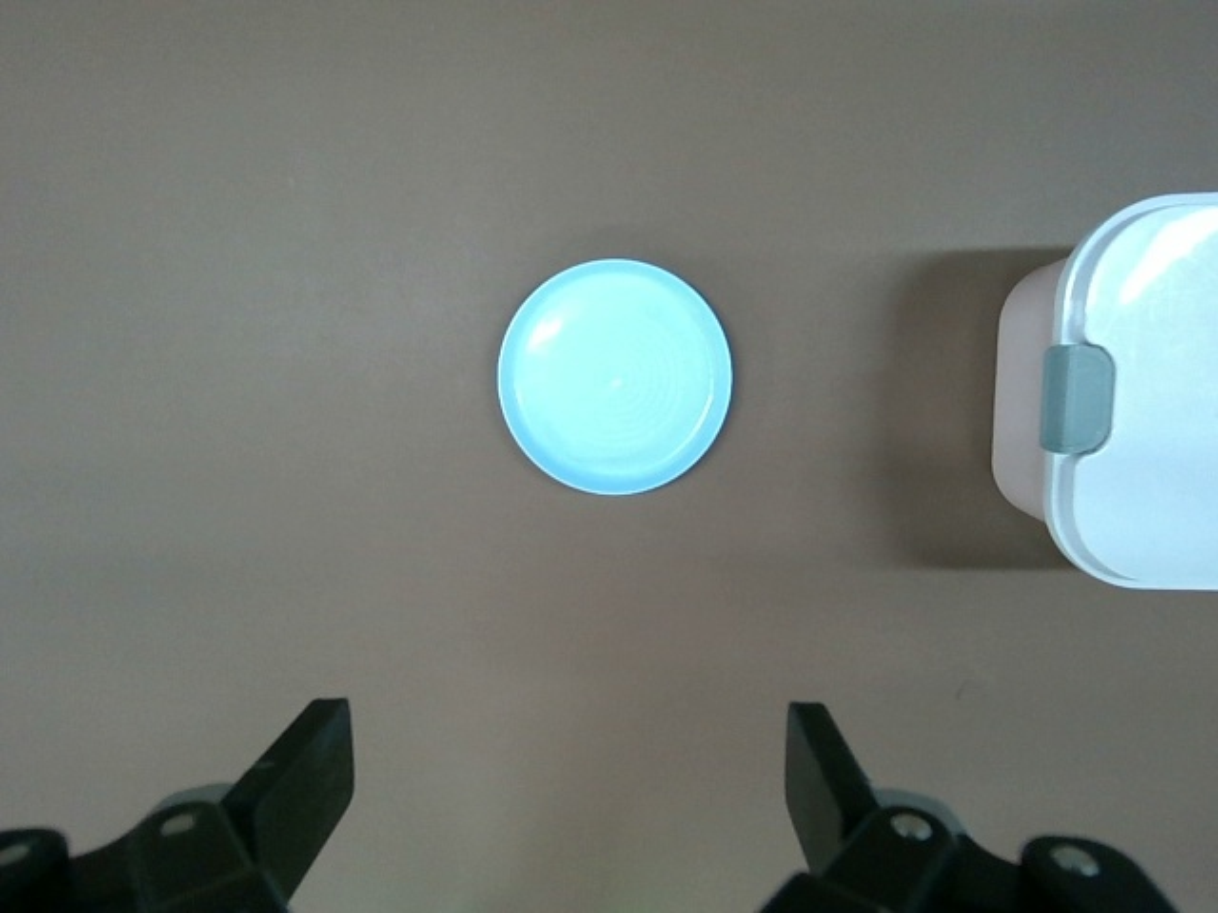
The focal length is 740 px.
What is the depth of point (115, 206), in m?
0.602
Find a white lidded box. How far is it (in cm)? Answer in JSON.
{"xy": [1142, 379], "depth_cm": 43.7}
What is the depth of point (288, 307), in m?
0.607
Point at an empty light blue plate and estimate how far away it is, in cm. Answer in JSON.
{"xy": [615, 375], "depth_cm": 59.8}
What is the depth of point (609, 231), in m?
0.589
